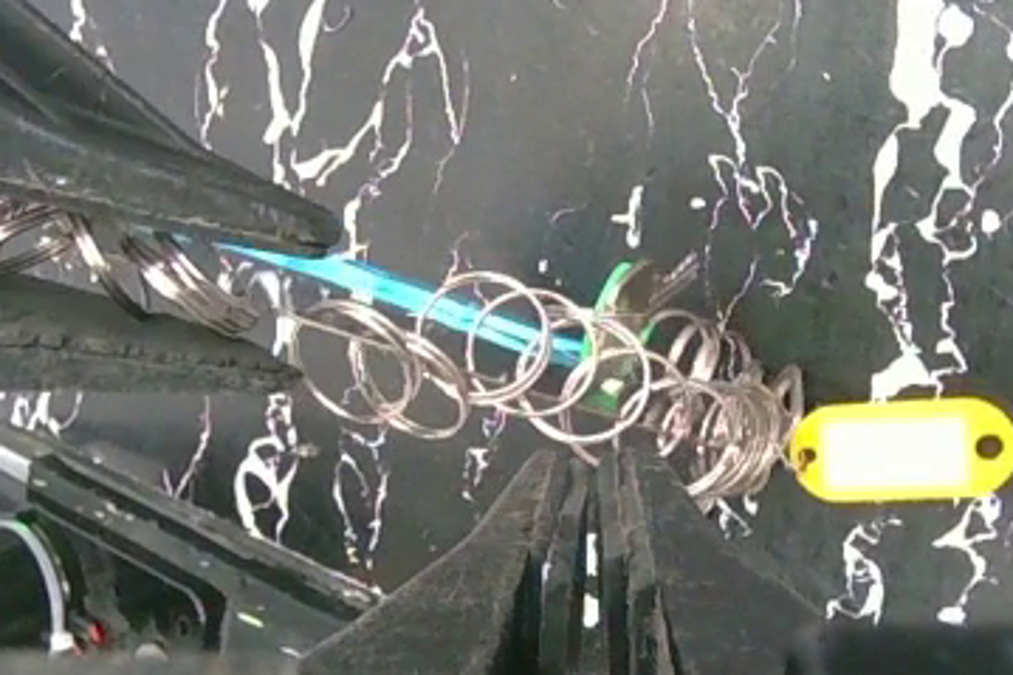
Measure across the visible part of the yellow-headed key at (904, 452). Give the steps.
Real size ≈ 2.2 cm
Opposite edges: (902, 400), (906, 502)
Size in the image = √((906 - 902)² + (502 - 400)²) = 102 px
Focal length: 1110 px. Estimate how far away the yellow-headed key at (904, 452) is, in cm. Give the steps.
Depth = focal length · real size / size in the image = 1110 · 2.2 / 102 = 23.9 cm
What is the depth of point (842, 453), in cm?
24.2
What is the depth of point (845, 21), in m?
0.26
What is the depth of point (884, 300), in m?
0.25
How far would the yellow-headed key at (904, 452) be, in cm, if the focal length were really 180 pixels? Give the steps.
Depth = focal length · real size / size in the image = 180 · 2.2 / 102 = 3.9 cm
